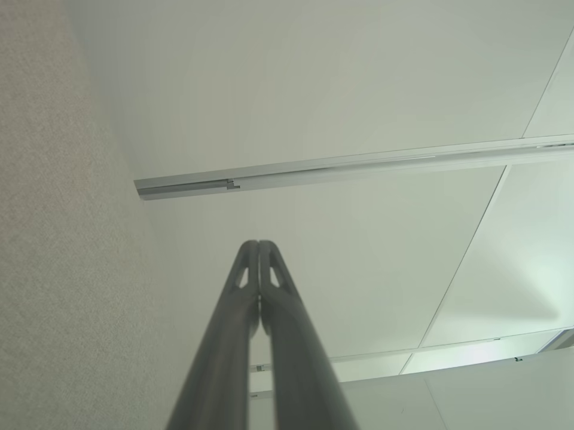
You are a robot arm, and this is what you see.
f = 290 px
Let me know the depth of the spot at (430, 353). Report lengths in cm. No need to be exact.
133 cm
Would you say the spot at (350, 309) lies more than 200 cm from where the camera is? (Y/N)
N
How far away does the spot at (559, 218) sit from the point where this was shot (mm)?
961 mm
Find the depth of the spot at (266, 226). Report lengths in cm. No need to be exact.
82 cm
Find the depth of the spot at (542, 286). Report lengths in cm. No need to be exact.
118 cm
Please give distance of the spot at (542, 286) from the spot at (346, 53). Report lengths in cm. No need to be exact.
122 cm
